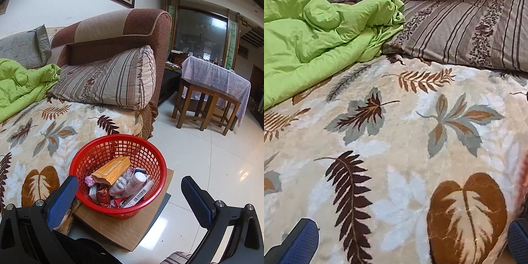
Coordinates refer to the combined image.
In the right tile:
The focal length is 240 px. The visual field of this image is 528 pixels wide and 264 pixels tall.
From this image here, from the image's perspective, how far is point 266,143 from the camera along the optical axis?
0.421m

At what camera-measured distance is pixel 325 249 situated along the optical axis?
221 millimetres

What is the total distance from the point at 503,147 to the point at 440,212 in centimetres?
14.3

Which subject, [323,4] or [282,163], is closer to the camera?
[282,163]

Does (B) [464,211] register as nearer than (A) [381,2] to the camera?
Yes

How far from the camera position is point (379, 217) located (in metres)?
0.247

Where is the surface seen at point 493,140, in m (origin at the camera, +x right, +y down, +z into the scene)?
(0.143, 0.010, 0.327)

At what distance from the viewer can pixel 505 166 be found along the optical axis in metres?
0.291

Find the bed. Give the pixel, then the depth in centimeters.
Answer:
(338, 167), 33.2 centimeters

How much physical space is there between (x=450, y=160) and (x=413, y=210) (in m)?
0.091

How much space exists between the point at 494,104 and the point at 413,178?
0.213 metres

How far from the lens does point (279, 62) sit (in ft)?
2.082

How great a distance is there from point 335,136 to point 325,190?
0.129 meters

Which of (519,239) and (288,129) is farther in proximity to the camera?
(288,129)

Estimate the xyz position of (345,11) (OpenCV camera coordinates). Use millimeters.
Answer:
(-156, -368, 636)

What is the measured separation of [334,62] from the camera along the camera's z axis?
0.639 m

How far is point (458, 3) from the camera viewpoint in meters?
0.707

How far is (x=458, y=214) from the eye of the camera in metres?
0.243
